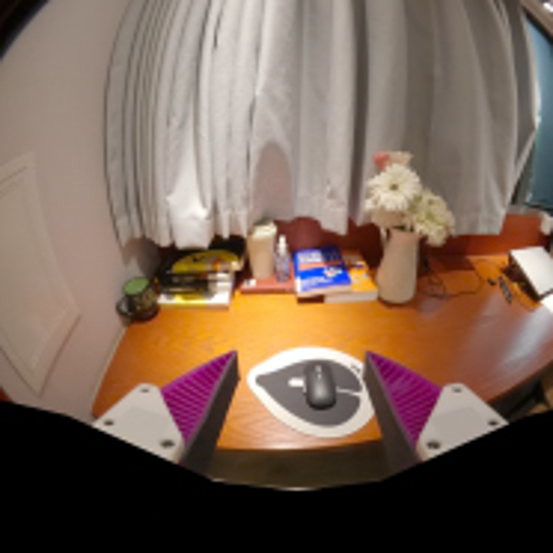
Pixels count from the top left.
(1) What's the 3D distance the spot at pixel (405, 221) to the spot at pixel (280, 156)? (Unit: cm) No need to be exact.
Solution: It comes to 33 centimeters.
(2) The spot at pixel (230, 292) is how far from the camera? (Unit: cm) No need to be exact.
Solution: It's 72 centimeters away.
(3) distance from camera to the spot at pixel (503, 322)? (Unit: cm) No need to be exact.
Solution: Somewhere near 54 centimeters.
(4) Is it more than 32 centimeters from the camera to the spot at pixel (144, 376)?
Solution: yep
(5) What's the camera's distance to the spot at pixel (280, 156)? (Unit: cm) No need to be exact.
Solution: Approximately 58 centimeters.
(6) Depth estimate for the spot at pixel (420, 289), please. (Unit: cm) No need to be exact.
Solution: Depth: 71 centimeters.
